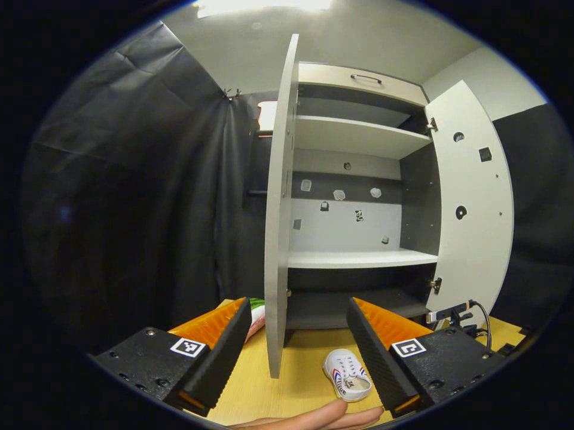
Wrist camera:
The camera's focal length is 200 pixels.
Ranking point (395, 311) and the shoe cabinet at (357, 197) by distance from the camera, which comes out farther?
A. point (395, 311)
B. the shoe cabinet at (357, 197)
B

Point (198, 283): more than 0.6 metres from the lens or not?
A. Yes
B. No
A

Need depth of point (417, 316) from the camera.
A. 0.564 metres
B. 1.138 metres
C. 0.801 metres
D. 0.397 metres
D

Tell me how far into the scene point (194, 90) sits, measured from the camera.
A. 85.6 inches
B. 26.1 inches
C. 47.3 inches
B

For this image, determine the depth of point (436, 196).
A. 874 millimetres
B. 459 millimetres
B

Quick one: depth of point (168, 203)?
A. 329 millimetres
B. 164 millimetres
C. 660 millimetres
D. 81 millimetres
C

